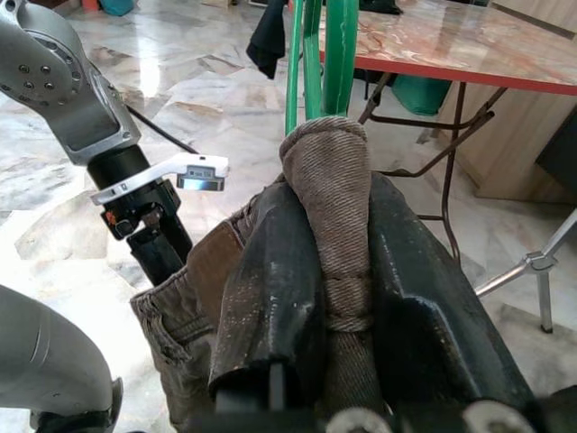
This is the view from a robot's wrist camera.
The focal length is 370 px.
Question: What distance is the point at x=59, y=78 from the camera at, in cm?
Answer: About 24.5 cm.

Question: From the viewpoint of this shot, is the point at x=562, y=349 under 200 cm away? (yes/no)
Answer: Yes.

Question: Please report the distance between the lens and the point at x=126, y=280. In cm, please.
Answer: About 97.9 cm.

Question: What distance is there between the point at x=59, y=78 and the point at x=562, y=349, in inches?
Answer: About 50.8 in.

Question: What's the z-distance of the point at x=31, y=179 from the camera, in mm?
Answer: About 1199 mm.

